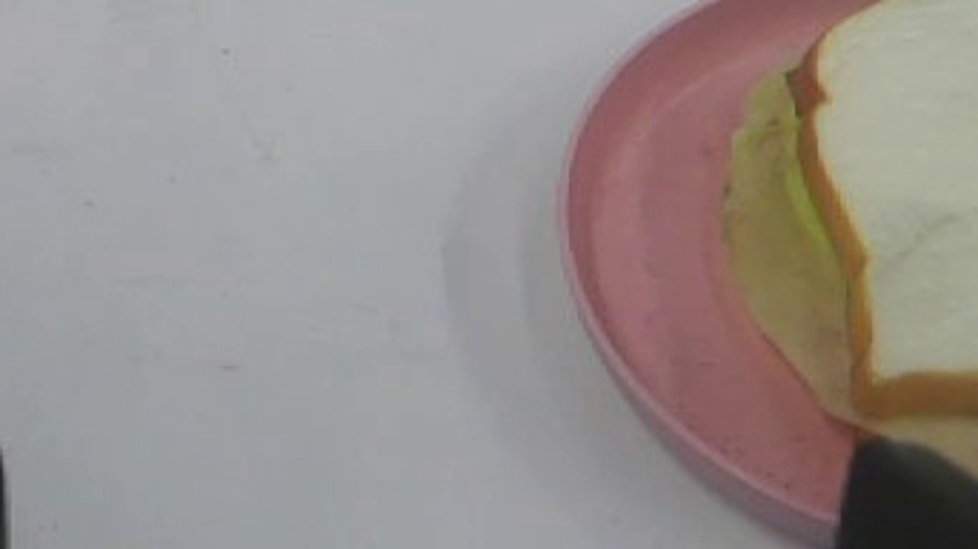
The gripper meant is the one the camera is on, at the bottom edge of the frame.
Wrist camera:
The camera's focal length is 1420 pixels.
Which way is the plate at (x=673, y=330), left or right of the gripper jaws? Looks like right.
